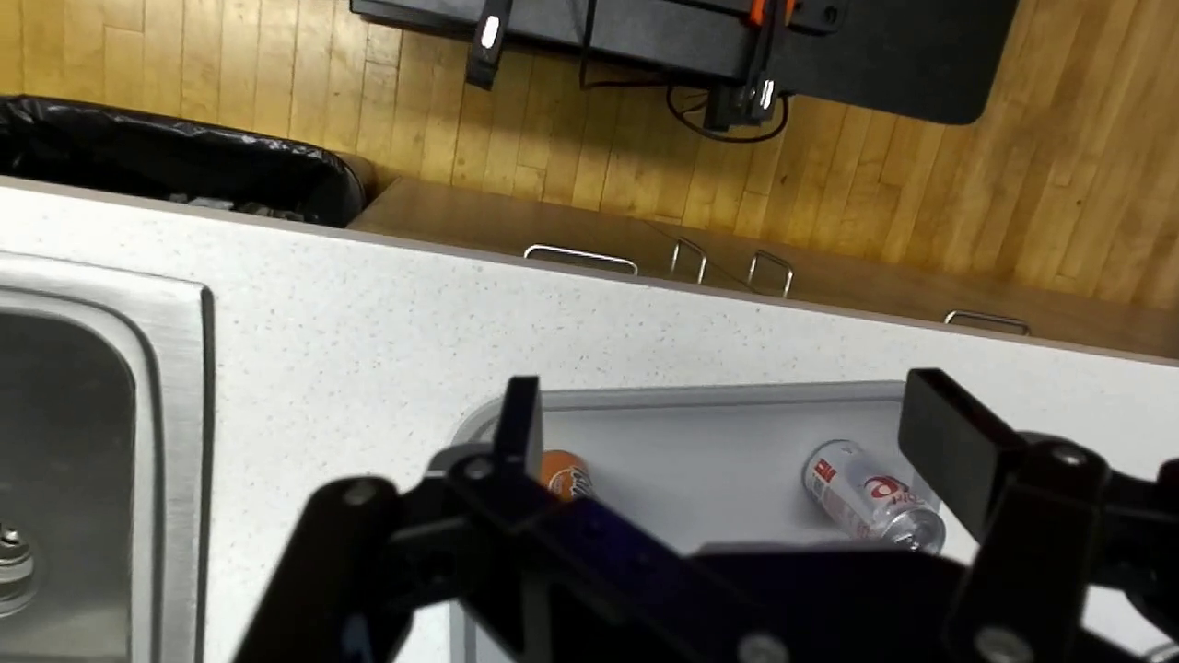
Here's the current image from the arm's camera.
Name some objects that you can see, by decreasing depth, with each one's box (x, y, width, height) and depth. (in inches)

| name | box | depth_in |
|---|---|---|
| black trash bin | [0, 96, 368, 131] | 28.0 |
| stainless steel sink | [0, 253, 213, 410] | 22.2 |
| gray plastic tray | [451, 381, 489, 282] | 21.3 |
| clear silver can | [802, 440, 144, 113] | 19.0 |

